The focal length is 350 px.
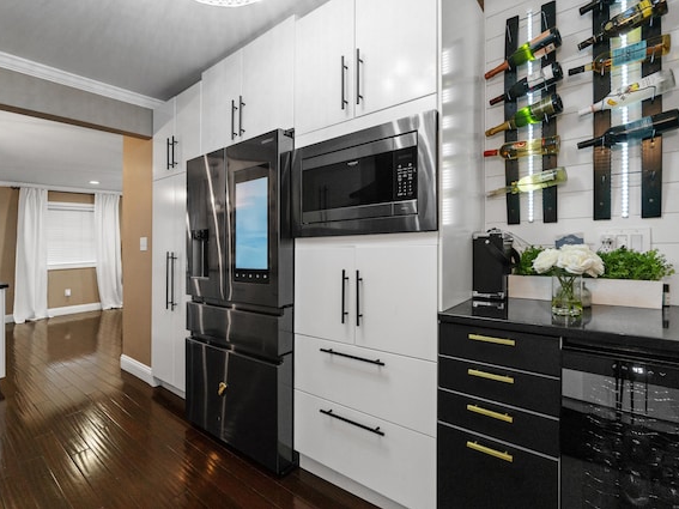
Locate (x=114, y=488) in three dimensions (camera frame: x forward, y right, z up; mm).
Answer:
(1902, -1235, -1280)

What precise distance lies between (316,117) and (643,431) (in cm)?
185

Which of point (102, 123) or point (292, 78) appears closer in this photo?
point (292, 78)

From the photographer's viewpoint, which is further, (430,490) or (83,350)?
(83,350)

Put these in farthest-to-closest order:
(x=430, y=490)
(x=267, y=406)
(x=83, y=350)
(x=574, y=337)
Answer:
(x=83, y=350) → (x=267, y=406) → (x=430, y=490) → (x=574, y=337)

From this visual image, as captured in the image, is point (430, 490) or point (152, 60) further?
point (152, 60)

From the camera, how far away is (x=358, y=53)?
5.70 feet

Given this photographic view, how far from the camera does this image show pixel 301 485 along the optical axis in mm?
1930

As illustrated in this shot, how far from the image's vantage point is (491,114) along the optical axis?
2006 millimetres

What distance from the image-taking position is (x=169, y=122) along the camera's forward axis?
10.1ft

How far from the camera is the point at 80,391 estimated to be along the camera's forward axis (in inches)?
128

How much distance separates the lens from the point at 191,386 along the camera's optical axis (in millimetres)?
2568

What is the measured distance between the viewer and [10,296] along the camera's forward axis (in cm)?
660

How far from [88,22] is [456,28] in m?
2.21

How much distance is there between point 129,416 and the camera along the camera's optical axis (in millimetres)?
2756

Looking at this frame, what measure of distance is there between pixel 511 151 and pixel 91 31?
2.71 meters

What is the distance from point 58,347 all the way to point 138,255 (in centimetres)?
251

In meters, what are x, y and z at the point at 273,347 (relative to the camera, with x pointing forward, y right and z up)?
(2.02, -0.38, -0.54)

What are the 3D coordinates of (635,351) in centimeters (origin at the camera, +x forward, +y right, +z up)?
(111, 91, -30)

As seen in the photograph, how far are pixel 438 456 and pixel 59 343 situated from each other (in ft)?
18.9

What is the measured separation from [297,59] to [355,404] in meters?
1.90

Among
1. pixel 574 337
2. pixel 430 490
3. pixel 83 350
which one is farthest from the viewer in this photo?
pixel 83 350

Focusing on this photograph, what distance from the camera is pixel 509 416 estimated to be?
1301 mm
